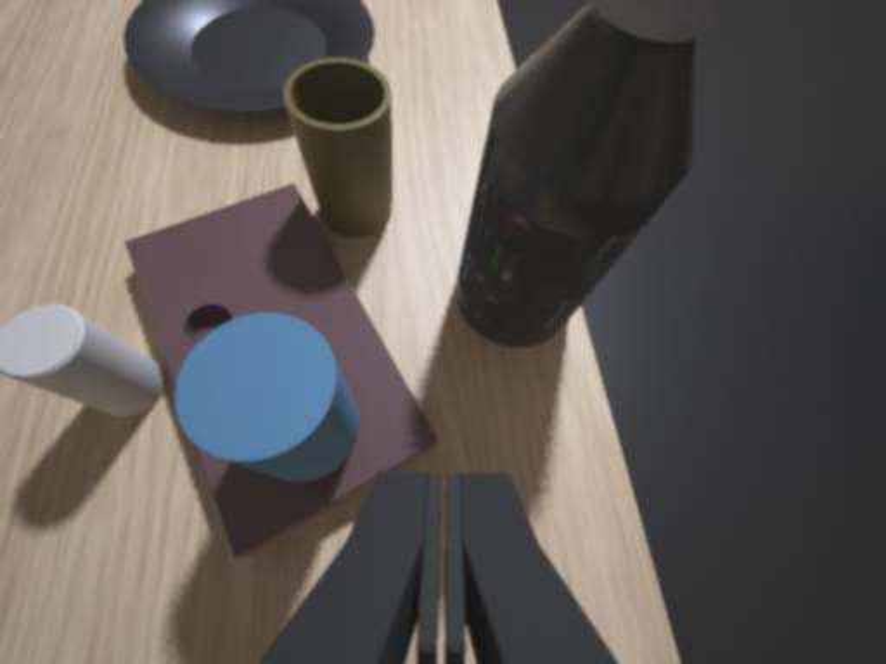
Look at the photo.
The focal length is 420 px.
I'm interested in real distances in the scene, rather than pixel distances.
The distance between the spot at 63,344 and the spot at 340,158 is 12.1 cm.
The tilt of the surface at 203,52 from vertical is 90 deg.
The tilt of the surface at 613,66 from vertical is 32 deg.
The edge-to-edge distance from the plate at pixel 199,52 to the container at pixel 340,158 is 5.5 cm.
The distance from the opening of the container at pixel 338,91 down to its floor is 7.0 cm.
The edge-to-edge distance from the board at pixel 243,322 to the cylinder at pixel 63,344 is 0.7 cm.
